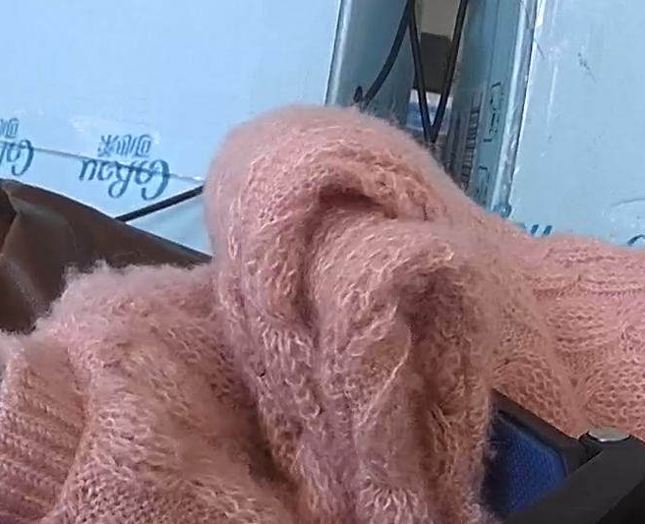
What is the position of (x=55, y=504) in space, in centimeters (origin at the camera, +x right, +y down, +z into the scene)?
(-3.5, 3.3, 9.0)

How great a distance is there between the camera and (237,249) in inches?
4.07

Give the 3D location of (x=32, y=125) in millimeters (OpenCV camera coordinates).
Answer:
(-156, -74, 372)

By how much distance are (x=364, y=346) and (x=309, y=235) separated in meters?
0.02

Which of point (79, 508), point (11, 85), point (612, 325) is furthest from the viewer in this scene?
point (11, 85)

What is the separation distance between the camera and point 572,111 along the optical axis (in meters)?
0.30

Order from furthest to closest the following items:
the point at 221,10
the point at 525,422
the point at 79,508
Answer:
the point at 221,10 > the point at 525,422 > the point at 79,508

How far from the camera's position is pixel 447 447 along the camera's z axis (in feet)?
0.35

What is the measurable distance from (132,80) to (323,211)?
0.28m

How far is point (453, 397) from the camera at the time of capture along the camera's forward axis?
0.11 m

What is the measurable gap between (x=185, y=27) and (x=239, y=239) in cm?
26.5

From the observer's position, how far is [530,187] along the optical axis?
30.2 cm

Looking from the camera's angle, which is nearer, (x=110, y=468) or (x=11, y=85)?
(x=110, y=468)

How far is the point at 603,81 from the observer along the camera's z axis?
11.61 inches

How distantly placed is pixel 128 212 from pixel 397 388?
0.28 m

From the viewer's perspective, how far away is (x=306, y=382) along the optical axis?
0.10 metres

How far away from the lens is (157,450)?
100 millimetres

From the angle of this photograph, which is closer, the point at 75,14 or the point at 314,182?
the point at 314,182

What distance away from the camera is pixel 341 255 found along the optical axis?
0.326 feet

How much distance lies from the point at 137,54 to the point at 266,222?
0.911 ft

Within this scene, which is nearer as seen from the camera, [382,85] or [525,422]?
[525,422]

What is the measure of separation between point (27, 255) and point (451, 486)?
0.437 feet

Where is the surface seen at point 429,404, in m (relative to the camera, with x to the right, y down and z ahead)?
(0.016, 0.021, 0.106)
